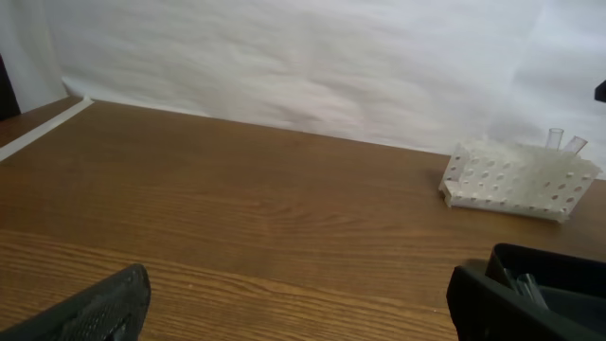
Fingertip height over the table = 6.8 inches
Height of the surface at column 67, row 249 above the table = 0.0 inches
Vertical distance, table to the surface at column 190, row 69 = 3.7 inches
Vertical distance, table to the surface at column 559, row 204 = 1.2 inches
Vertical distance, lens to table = 9.9 inches
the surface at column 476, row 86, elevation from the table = 5.5 inches
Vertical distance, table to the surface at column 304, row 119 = 1.0 inches
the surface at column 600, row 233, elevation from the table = 0.0 inches
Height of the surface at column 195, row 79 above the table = 3.0 inches
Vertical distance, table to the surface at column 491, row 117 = 3.5 inches
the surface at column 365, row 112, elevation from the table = 2.4 inches
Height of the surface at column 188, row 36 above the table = 6.1 inches
